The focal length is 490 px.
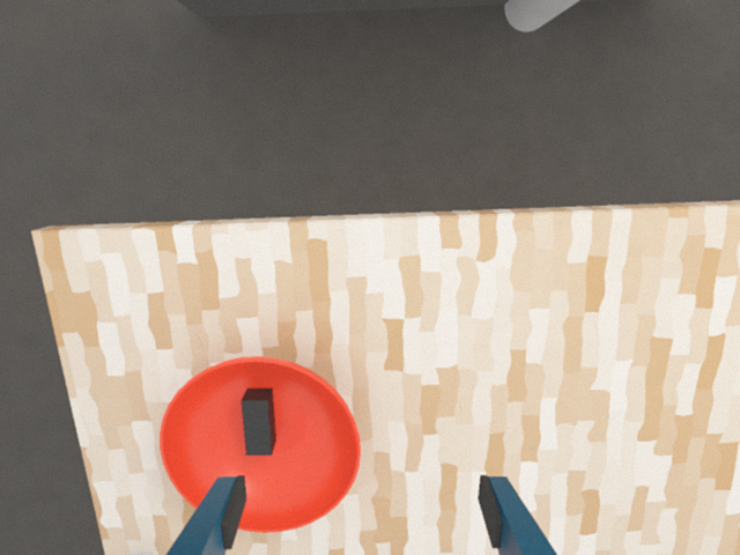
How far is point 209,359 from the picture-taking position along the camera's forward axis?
1.549ft

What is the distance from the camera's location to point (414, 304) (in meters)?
0.457

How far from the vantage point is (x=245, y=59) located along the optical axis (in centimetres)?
95.8

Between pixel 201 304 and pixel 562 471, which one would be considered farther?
pixel 562 471

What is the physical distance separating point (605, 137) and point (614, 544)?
30.57 inches

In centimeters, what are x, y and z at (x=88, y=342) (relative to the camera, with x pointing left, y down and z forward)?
(27.1, 6.3, 46.7)

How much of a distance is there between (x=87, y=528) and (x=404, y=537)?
1.127 meters

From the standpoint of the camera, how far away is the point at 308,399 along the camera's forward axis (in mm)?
478

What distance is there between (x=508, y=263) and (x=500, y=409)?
0.499ft

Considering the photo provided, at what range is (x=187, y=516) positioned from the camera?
522 mm

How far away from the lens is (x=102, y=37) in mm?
947

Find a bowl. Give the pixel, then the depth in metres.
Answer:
[300,450], 0.494 metres

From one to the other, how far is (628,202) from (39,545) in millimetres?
1679

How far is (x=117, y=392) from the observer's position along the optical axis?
0.482 meters

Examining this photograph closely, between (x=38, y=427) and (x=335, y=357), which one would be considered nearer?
(x=335, y=357)

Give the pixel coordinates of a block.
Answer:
(259, 421)

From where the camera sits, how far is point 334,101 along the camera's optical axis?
97.9cm

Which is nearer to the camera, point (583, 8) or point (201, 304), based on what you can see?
point (201, 304)

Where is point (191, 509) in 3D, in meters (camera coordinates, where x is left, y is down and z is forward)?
(0.191, 0.248, 0.519)
